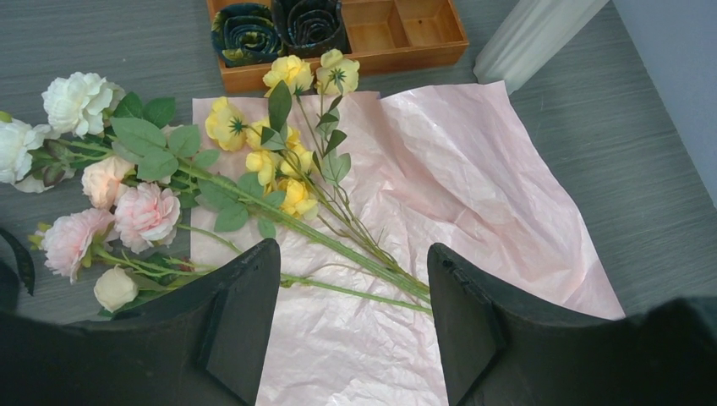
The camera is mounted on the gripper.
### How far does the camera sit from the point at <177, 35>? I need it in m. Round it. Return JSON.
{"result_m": 0.50}

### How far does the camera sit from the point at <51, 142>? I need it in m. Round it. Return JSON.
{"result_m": 0.39}

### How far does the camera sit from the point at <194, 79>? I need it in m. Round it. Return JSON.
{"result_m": 0.49}

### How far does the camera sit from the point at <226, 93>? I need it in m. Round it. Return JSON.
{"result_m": 0.49}

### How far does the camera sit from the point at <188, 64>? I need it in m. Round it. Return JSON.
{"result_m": 0.49}

